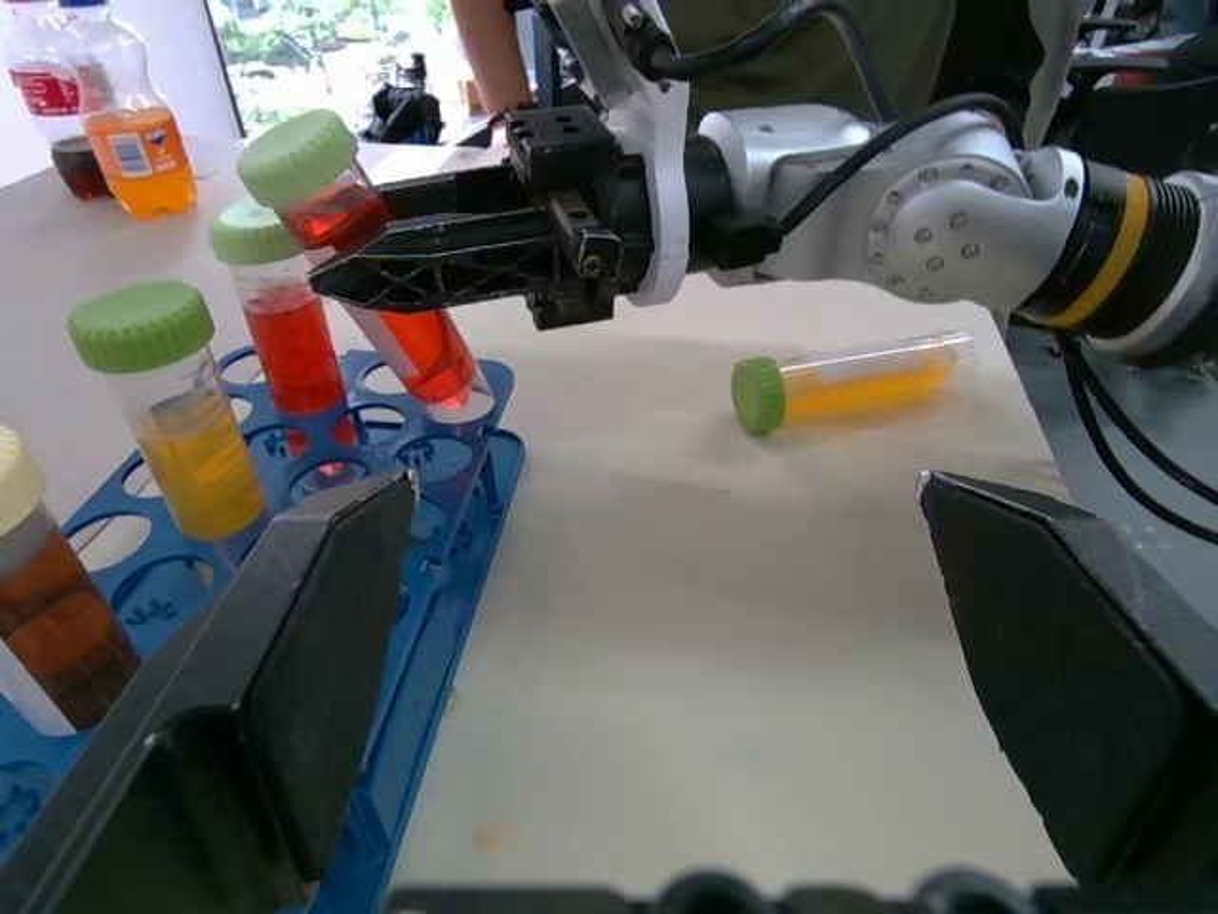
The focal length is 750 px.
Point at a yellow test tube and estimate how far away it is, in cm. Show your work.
Position in the image: (889, 376)
Opposite edges: (850, 349), (858, 412)
Apparent span = sqrt((858 - 850)^2 + (412 - 349)^2) = 64 px
Physical span: about 3.1 cm
Depth = focal length * physical span / apparent span = 750 * 3.1 / 64 = 36.3 cm
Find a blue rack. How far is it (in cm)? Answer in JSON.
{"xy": [467, 465], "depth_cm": 28.0}
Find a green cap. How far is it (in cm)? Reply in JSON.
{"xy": [137, 328], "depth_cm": 19.9}
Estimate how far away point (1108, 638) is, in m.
0.07
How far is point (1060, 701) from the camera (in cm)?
7.3
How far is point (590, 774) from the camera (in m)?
0.23
